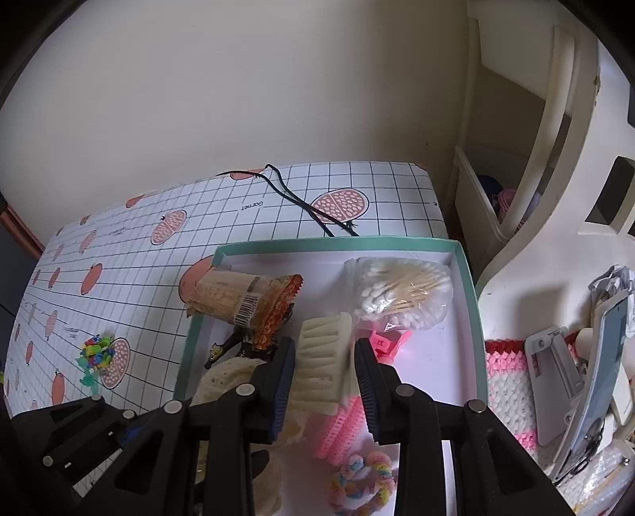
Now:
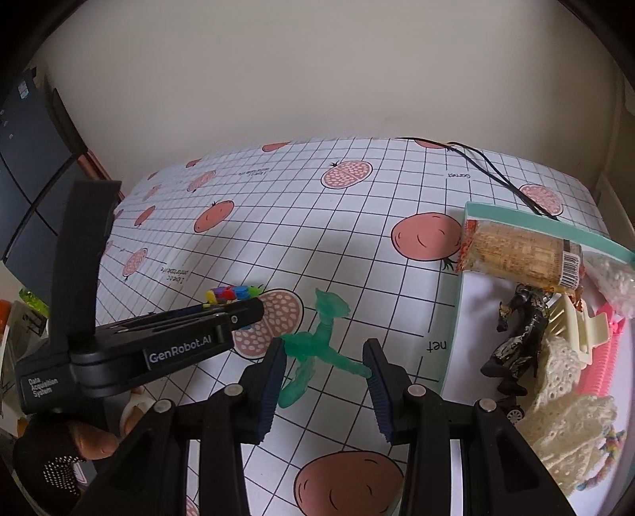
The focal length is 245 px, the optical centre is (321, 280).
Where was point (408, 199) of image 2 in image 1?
[199, 245]
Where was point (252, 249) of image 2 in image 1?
[108, 307]
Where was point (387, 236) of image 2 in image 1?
[176, 286]
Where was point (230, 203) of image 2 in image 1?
[100, 265]
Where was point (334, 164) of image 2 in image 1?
[163, 217]
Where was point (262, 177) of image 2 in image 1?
[120, 238]
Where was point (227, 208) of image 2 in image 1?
[98, 271]
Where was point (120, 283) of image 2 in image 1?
[44, 343]
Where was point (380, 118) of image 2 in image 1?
[212, 154]
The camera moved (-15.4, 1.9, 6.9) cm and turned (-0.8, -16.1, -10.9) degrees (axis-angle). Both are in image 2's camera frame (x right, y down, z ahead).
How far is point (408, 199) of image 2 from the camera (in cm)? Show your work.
Match in image 1: (199, 245)
Lens distortion: too large to triangulate
Estimated depth ≈ 24.4 cm
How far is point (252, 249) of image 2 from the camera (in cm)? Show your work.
Match in image 1: (108, 307)
Lens distortion: too large to triangulate
Estimated depth ≈ 26.3 cm
